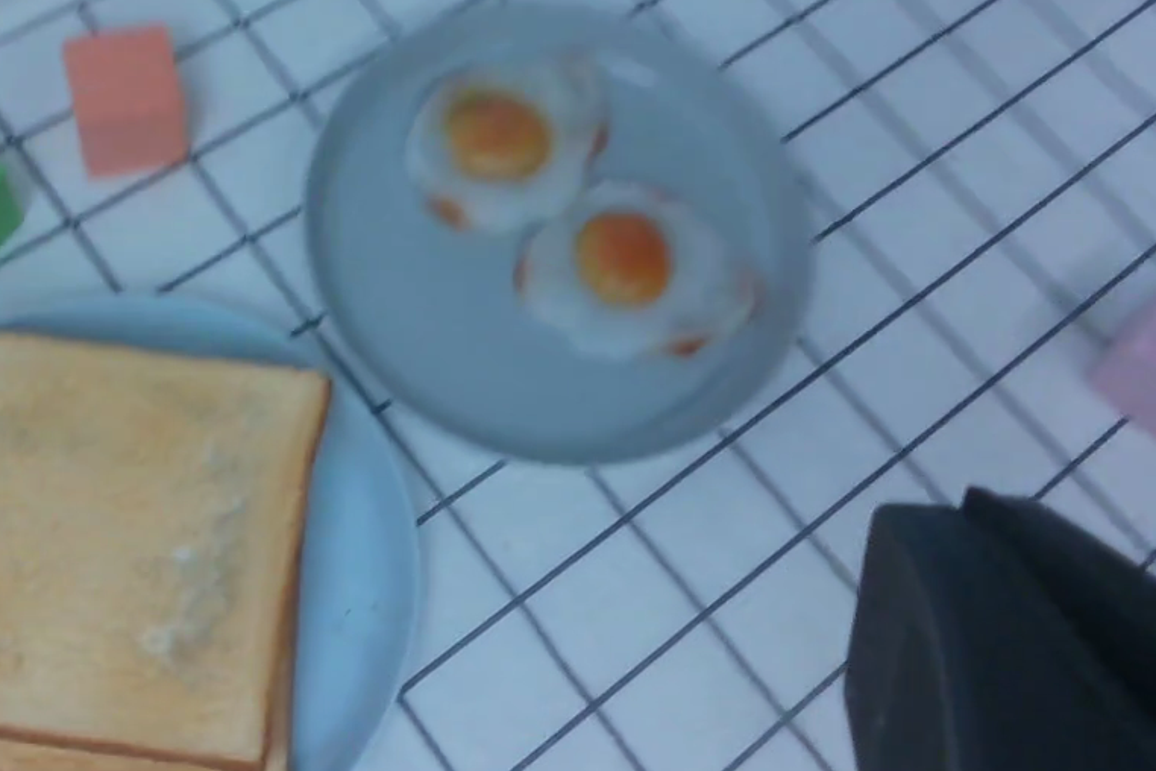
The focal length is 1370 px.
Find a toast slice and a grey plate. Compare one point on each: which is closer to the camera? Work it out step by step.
Toast slice: pixel (82, 619), depth ≈ 39.8 cm
Grey plate: pixel (472, 365), depth ≈ 50.8 cm
Depths: 39.8 < 50.8
Closer to the camera: toast slice
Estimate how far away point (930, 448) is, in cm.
51.6
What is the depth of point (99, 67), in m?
0.524
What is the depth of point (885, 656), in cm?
10.7
